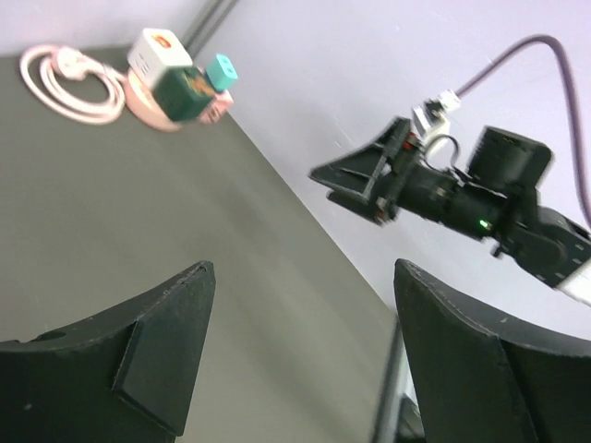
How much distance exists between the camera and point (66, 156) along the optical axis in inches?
16.16

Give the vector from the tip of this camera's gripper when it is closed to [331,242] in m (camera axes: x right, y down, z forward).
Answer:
(0.061, 0.021, 0.580)

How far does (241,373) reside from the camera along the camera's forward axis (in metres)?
0.441

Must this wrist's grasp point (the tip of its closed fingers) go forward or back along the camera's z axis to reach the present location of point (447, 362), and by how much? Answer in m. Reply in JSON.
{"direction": "back", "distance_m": 0.057}

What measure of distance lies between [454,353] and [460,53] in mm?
590

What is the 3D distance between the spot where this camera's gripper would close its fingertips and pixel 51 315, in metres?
0.298

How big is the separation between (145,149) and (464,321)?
500mm

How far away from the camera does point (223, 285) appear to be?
485 mm

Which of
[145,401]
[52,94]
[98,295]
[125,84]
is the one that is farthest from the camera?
[125,84]

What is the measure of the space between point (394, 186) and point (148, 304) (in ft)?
1.154

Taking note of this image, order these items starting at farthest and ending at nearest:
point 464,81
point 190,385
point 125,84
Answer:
point 464,81, point 125,84, point 190,385

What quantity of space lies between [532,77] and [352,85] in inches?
10.85

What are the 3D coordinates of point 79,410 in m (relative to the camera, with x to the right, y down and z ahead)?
(-0.039, 0.033, 0.063)

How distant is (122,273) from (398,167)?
33.0cm

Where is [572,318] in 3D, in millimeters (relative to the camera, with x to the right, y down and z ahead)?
(518, 184, 679)

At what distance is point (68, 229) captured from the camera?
14.75 inches

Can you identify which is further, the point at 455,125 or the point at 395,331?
the point at 395,331

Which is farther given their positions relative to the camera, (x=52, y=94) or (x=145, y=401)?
(x=52, y=94)

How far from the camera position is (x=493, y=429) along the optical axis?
7.1 cm

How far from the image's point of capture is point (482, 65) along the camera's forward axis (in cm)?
55.0

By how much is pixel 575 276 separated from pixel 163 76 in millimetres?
546

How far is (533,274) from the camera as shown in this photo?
0.372 metres

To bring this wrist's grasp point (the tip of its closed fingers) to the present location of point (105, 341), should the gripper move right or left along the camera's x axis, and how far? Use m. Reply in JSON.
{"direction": "left", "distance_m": 0.039}

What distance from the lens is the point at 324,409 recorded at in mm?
510

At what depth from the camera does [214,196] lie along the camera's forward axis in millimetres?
553

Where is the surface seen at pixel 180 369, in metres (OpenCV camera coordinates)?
(-0.036, 0.045, 0.109)

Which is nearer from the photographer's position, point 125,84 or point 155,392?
point 155,392
